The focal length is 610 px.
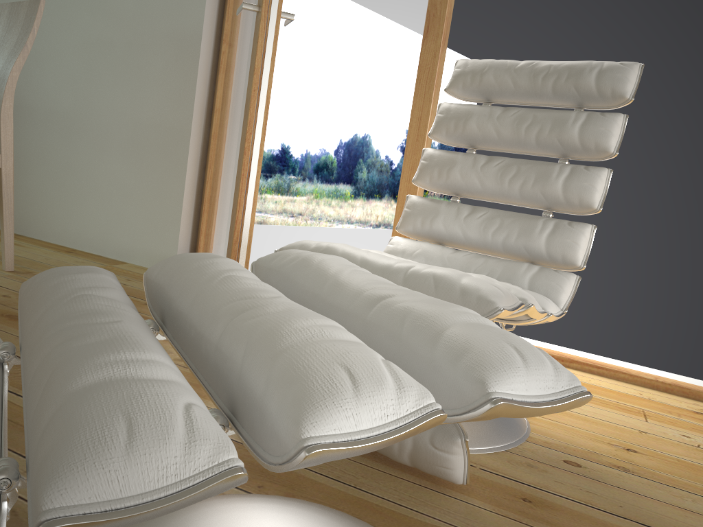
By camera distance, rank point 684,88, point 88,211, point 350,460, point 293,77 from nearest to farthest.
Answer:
point 350,460 → point 684,88 → point 88,211 → point 293,77

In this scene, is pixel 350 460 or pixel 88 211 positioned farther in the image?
pixel 88 211

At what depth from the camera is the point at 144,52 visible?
2704 mm

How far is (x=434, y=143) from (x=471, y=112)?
508 mm

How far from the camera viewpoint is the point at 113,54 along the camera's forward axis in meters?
2.78

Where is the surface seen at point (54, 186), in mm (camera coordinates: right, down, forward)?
(-1456, -289, 2985)

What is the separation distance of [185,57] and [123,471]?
2502mm

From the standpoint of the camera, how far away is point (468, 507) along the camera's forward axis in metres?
1.09

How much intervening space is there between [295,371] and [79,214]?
2.77 meters

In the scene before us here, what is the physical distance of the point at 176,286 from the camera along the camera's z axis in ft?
2.46

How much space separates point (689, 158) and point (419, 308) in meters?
1.71

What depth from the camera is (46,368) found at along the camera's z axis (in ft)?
1.59

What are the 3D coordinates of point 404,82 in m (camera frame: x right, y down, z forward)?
(2.13, -6.53, 24.32)

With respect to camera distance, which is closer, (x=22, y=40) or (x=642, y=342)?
(x=642, y=342)

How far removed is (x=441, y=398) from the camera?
538 mm

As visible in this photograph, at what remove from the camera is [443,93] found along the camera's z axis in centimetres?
229

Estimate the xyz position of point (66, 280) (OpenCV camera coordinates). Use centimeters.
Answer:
(-32, 4, 69)

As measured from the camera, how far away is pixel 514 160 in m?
1.71

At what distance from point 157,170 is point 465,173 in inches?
60.0

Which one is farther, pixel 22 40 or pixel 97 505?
pixel 22 40

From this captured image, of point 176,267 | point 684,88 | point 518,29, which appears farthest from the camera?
point 518,29

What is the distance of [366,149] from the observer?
23.3 metres

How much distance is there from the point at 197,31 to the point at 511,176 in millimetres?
1583
